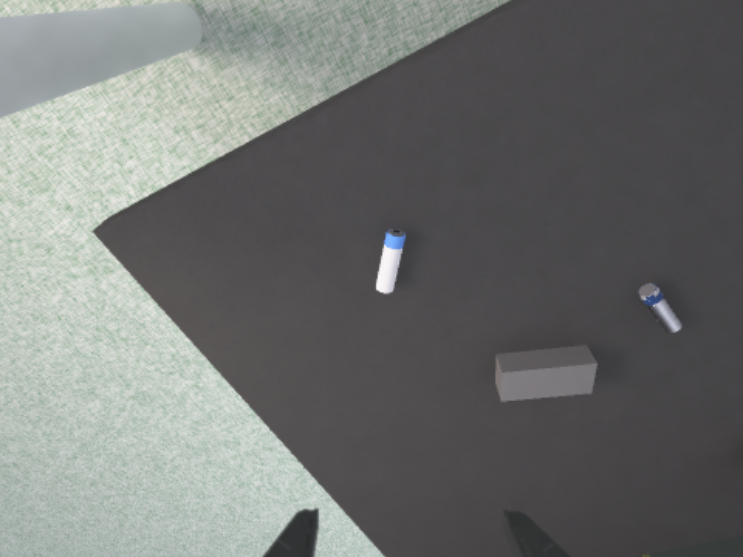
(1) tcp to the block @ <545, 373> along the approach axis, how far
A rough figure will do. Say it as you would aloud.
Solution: twenty-nine centimetres
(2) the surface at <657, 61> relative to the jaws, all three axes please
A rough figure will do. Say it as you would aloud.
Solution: right: seventeen centimetres / up: fourteen centimetres / forward: twenty-three centimetres
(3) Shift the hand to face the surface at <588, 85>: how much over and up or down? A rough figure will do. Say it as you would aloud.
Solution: right: thirteen centimetres / up: thirteen centimetres
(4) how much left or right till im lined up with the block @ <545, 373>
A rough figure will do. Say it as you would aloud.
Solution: right: fifteen centimetres
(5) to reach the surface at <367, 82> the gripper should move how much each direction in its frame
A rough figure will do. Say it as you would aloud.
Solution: left: one centimetre / up: thirteen centimetres / forward: twenty-four centimetres
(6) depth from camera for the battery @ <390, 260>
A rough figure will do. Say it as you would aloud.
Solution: thirty-five centimetres
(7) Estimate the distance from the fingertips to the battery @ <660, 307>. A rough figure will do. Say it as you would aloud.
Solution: thirty-six centimetres
